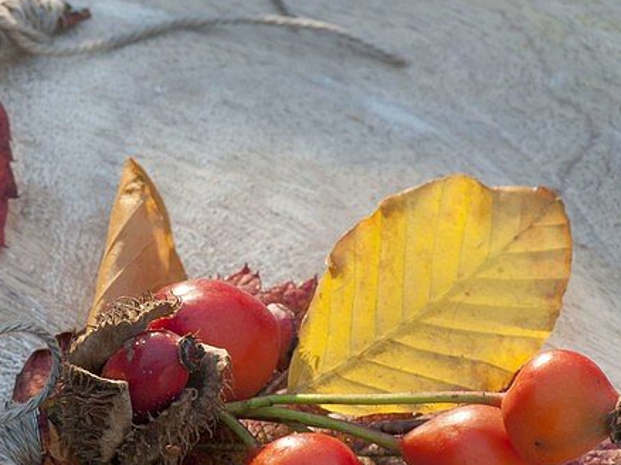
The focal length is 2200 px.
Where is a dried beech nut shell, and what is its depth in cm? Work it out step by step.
Location: (111, 403)
Endpoints: (58, 383), (219, 414)
Span in the image = √((219 - 58)² + (414 - 383)²) = 164 px
Real span ≈ 1.9 cm
Depth = focal length · real span / span in the image = 2200 · 1.9 / 164 = 25.5 cm
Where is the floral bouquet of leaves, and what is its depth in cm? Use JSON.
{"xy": [328, 443], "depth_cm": 26.0}
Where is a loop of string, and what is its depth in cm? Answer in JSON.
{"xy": [53, 14], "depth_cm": 34.2}
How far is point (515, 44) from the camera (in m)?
0.354
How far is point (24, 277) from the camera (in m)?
0.315
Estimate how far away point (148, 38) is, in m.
0.354
